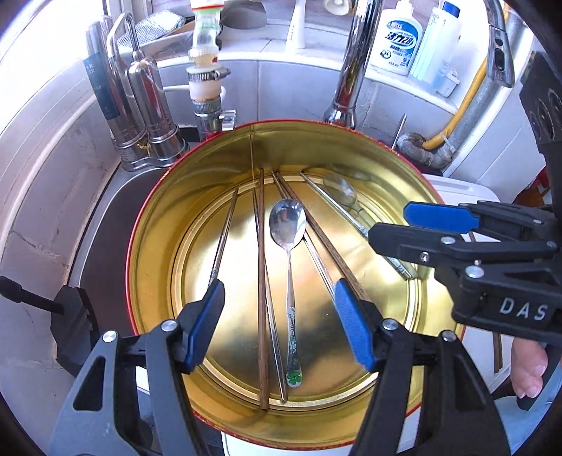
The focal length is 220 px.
Range to the brown wooden chopstick at (262, 281)?
1) 4.0 inches
2) 7.9 inches
Answer: 2
What's the distance to the thin metal chopstick at (225, 232) from the camera position?
1) 8.8 inches
2) 3.0 inches
3) 5.1 inches
4) 1.7 inches
Answer: 1
The tap at (351, 70) is how far from the round gold tin at (155, 225)?
1) 15.4 inches
2) 9.8 inches
Answer: 2
The tap at (351, 70) is how far from the camera?
1) 7.0 inches
2) 3.4 inches
Answer: 1
